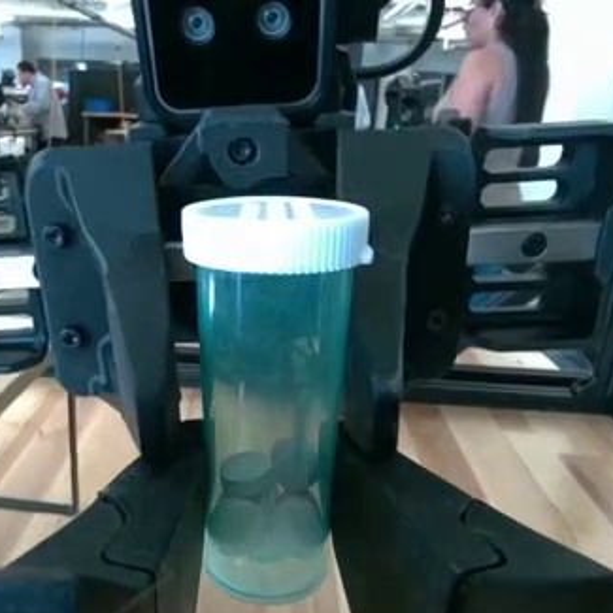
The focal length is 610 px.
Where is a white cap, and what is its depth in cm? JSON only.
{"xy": [249, 234], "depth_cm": 8.1}
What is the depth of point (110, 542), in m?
0.064
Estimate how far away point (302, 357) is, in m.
0.087
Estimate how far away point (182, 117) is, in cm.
15.4
